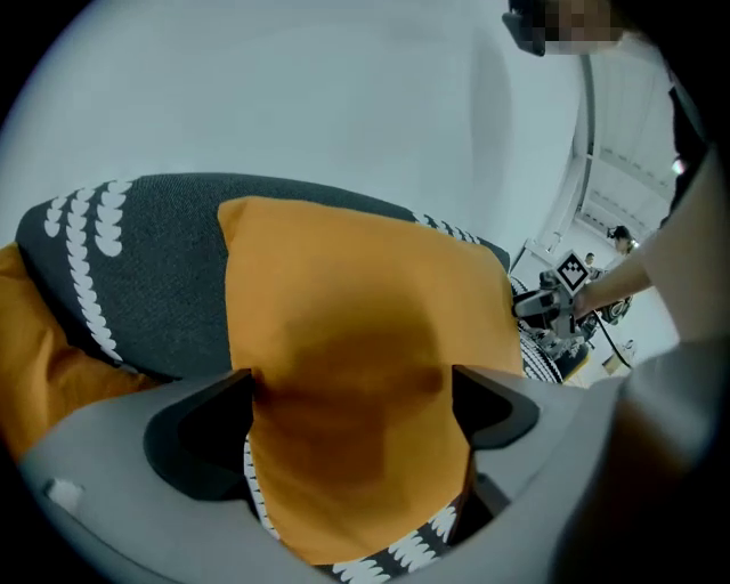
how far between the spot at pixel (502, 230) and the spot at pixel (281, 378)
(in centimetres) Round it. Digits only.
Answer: 89
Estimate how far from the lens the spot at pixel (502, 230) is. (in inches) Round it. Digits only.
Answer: 24
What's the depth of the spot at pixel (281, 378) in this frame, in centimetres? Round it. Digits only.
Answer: 10
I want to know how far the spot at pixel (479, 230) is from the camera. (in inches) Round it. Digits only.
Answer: 20
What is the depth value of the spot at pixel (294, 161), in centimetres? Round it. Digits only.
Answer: 20
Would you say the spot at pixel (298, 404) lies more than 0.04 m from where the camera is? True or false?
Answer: True.
